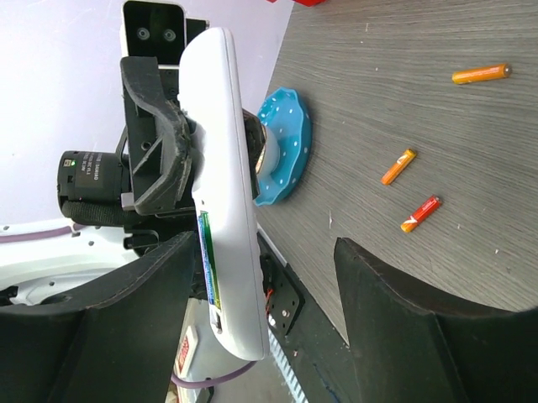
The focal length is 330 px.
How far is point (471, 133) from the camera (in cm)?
26.9
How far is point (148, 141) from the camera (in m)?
0.196
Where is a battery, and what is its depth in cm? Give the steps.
Location: (434, 201)
Opposite edges: (404, 230), (438, 198)
Size in pixels = √((438 − 404)² + (230 − 198)²) = 47 px
Actual size ≈ 4.2 cm
Depth = focal length × actual size ÷ size in pixels = 330 × 4.2 ÷ 47 = 29.5 cm
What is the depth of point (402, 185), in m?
0.325
